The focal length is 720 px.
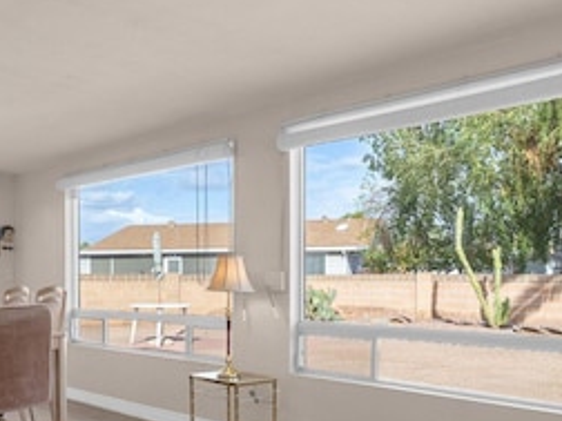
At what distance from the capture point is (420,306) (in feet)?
12.8

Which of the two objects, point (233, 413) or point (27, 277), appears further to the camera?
point (27, 277)

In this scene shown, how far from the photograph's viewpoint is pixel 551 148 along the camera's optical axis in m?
3.43

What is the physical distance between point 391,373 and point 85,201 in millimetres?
3710

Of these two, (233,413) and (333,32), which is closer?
(333,32)

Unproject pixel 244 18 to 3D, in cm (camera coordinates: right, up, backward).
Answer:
(-17, 86, -346)

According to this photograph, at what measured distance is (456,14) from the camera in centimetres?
330

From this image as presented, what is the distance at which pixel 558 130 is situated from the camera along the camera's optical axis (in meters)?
3.41

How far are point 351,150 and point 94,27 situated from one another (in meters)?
1.58

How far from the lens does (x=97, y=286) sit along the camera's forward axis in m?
6.42

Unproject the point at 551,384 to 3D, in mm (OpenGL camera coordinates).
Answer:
(1257, -811, -3311)

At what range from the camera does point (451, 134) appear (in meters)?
3.83

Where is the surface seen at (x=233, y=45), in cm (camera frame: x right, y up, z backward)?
(-24, 82, -379)

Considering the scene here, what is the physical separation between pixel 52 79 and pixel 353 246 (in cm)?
209

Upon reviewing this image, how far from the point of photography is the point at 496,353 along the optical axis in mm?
3534

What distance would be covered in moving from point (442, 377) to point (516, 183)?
105cm

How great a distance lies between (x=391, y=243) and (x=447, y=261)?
1.25 feet

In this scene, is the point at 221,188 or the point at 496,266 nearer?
the point at 496,266

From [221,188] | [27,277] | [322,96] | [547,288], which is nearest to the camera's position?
[547,288]

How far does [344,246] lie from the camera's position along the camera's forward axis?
4.31 metres

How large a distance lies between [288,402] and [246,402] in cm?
37

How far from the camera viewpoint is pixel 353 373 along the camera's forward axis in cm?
417

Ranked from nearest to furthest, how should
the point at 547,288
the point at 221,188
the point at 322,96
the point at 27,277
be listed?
the point at 547,288 → the point at 322,96 → the point at 221,188 → the point at 27,277
